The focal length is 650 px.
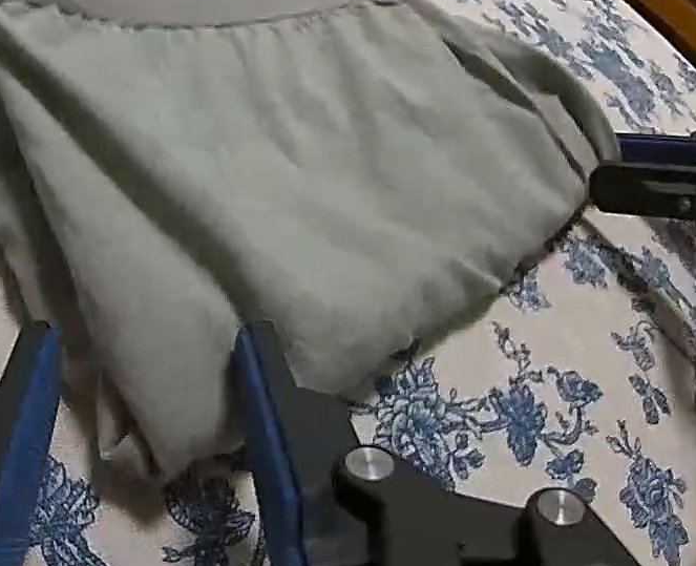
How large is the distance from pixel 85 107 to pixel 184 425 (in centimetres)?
7.2

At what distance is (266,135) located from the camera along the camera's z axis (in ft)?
0.554

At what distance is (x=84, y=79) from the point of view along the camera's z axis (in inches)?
5.23

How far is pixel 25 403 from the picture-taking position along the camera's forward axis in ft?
0.288

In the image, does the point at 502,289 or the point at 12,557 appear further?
the point at 502,289

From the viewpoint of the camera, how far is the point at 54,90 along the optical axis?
12.9 cm

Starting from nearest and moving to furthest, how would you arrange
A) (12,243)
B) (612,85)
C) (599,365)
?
(12,243), (599,365), (612,85)

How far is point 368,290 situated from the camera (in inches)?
5.98

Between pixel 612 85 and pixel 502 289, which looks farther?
pixel 612 85

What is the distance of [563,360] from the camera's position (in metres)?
0.190

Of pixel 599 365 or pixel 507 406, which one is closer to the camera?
pixel 507 406

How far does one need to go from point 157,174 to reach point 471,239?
93 mm

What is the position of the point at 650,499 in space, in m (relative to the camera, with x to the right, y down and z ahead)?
(0.095, 0.065, 0.173)

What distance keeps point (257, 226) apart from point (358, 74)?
82 millimetres

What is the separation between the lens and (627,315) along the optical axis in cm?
21.6

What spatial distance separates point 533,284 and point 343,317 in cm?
8.8

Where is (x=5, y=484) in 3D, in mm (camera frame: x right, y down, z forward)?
(-42, 27, 72)

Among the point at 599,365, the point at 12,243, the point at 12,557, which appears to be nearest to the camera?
the point at 12,557

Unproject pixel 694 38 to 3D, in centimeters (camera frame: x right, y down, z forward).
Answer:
(77.7, -45.8, 117.7)

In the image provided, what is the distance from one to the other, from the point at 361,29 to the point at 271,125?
0.233 ft

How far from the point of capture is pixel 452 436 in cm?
15.9

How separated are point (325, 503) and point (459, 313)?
0.106m

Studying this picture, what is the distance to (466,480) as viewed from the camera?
15.4 cm
